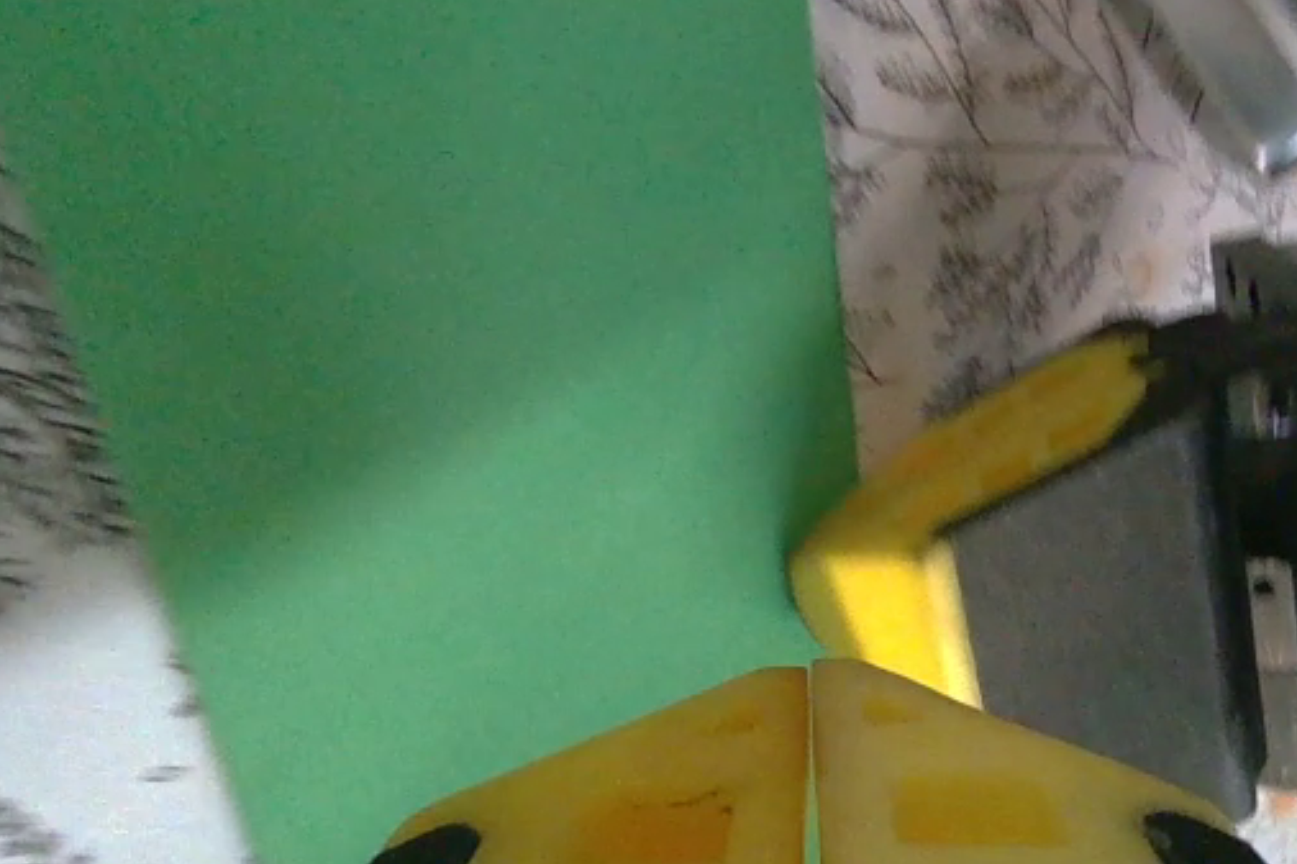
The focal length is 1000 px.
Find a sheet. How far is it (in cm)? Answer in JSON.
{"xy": [449, 244], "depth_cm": 11.7}
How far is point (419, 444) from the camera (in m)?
0.12
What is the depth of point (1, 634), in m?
0.10
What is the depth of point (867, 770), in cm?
7.0
